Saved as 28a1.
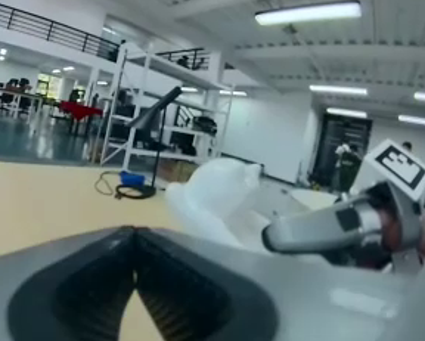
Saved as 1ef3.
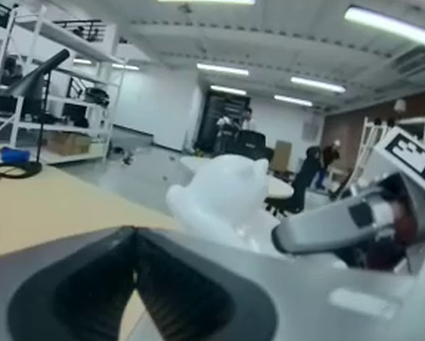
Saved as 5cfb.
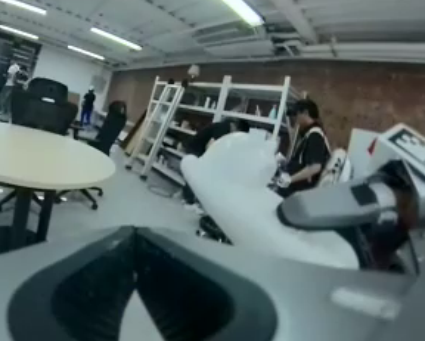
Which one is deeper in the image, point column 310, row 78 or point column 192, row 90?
Point column 192, row 90
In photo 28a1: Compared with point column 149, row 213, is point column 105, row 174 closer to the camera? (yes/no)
No
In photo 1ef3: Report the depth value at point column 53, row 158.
2.3 metres
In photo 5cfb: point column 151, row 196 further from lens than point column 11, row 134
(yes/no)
Yes
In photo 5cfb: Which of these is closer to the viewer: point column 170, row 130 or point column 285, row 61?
Point column 285, row 61
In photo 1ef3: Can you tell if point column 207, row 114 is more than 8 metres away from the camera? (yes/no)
No
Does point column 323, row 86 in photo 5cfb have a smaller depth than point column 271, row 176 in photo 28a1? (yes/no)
Yes
